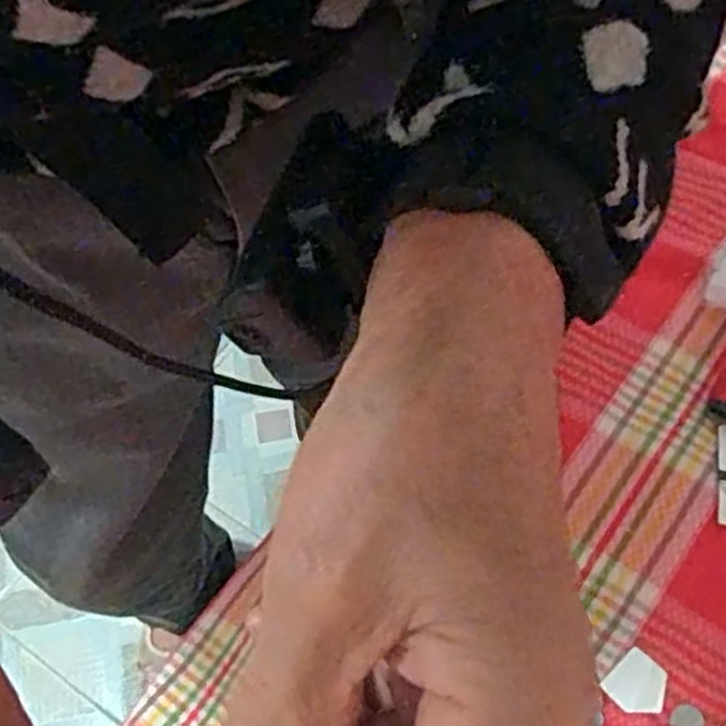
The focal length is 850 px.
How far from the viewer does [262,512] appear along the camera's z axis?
1205 mm

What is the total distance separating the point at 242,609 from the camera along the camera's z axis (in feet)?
1.696

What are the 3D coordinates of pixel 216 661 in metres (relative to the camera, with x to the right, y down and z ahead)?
(-0.089, 0.183, 0.501)

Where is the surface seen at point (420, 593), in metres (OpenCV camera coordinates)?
(0.011, 0.044, 0.153)

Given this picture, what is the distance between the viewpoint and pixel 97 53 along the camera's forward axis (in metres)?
0.256

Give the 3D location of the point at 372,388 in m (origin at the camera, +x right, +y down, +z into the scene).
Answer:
(0.002, 0.006, 0.168)

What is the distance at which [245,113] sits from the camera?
1.105 ft

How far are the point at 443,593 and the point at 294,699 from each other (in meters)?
0.036

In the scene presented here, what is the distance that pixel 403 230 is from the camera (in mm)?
196

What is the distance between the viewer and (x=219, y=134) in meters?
0.338

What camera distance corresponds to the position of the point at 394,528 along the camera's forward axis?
0.507 ft

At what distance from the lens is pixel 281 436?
1280 mm

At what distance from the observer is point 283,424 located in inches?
50.65
